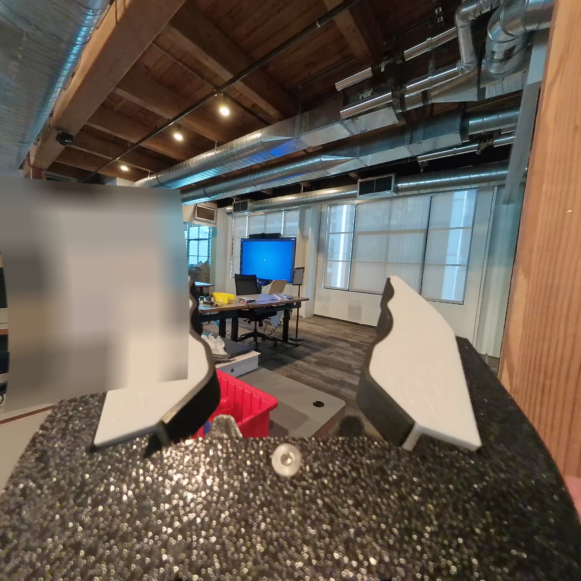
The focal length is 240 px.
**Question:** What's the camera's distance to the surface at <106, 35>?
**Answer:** about 1.885 metres

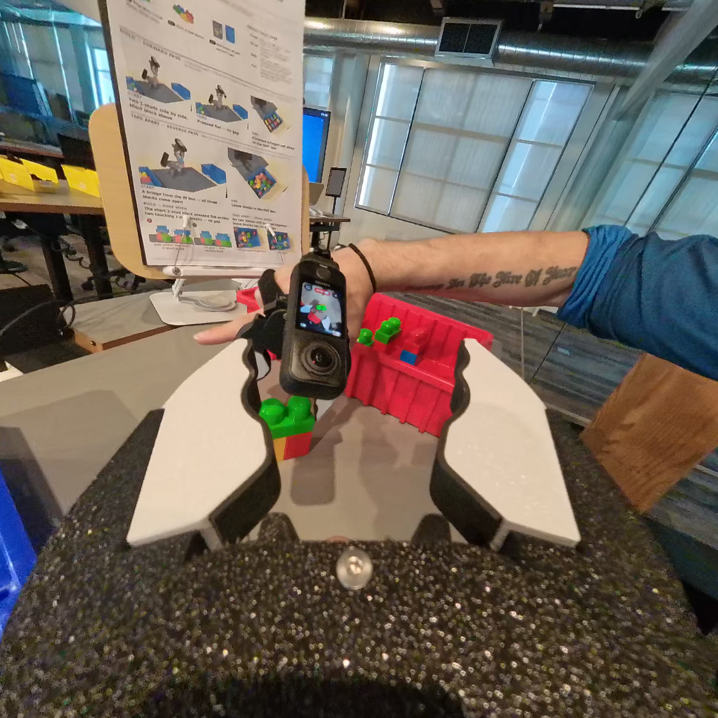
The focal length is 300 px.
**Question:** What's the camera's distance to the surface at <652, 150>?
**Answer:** about 3.582 metres

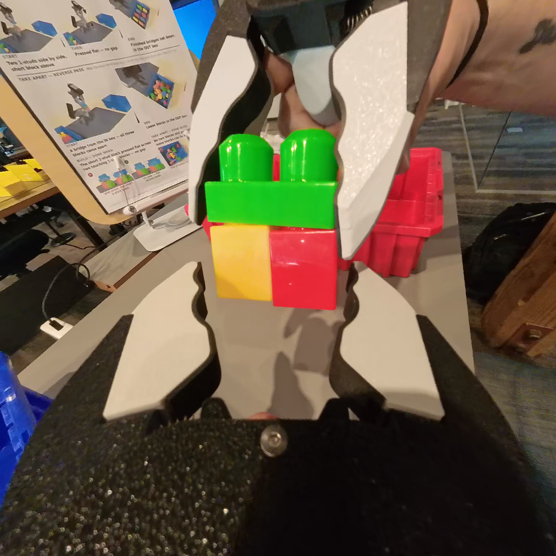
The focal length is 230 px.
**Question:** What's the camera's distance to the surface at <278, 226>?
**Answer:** about 0.104 metres

